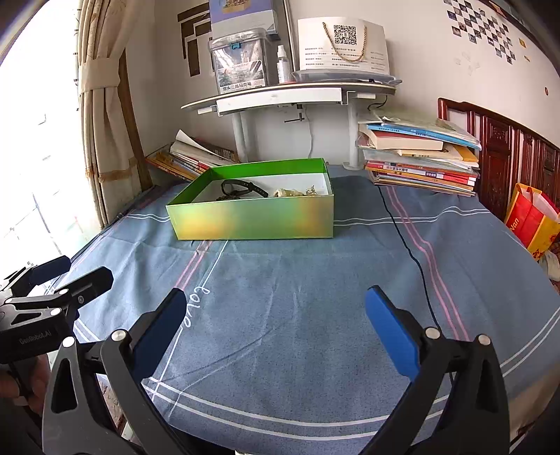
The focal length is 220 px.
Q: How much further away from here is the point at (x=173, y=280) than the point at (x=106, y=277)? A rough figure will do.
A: I'd say 0.16 m.
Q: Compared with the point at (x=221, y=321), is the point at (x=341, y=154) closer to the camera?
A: No.
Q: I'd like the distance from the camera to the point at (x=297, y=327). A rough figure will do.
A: 0.21 m or so.
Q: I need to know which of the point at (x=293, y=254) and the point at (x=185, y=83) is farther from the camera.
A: The point at (x=185, y=83).
